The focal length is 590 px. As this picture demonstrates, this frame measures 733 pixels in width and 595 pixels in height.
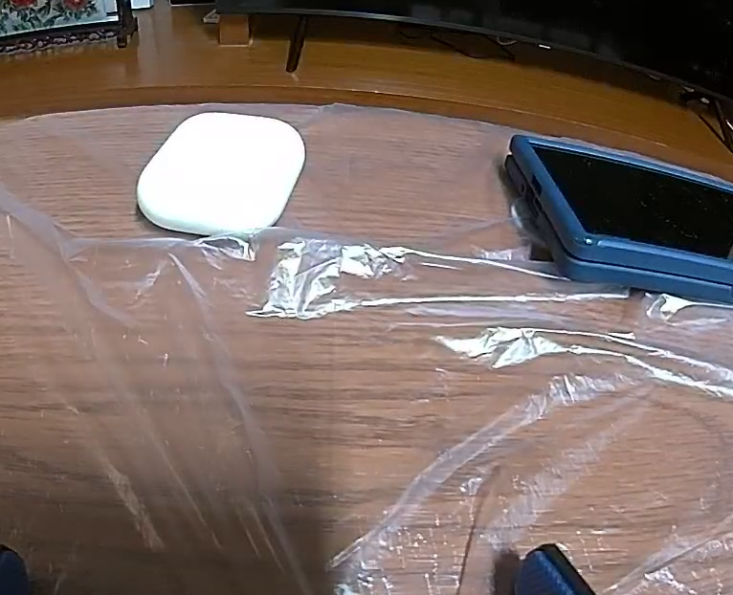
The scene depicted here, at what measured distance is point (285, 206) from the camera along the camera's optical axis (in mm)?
181

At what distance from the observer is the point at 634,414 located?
14.4cm

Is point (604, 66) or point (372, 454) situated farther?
point (604, 66)

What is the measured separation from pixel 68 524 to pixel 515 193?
0.571 ft

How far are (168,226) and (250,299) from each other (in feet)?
0.118

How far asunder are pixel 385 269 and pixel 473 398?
0.152 ft

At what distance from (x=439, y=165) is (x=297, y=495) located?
0.442 feet

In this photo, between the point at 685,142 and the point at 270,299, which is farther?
the point at 685,142

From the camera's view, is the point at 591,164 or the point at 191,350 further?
the point at 591,164

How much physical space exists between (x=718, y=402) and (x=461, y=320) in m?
0.084

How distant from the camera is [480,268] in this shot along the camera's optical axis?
0.566 ft

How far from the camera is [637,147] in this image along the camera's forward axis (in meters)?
1.006

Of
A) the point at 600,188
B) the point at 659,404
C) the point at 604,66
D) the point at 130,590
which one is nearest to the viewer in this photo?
the point at 130,590

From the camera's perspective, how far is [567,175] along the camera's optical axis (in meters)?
0.190

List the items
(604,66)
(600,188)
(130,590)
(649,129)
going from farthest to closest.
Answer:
(604,66), (649,129), (600,188), (130,590)

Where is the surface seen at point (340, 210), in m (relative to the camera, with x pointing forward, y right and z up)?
(0.183, -0.008, 0.027)

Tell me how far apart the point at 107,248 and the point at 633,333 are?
157mm

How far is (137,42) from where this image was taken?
1.036 meters

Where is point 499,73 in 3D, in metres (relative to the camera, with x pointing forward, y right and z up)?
(1.070, 0.266, 0.439)

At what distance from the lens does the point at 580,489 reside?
126mm

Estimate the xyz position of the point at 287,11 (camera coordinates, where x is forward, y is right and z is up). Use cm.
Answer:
(98.4, -12.3, 53.1)

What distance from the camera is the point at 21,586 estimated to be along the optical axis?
87mm

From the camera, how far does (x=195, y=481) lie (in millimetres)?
115
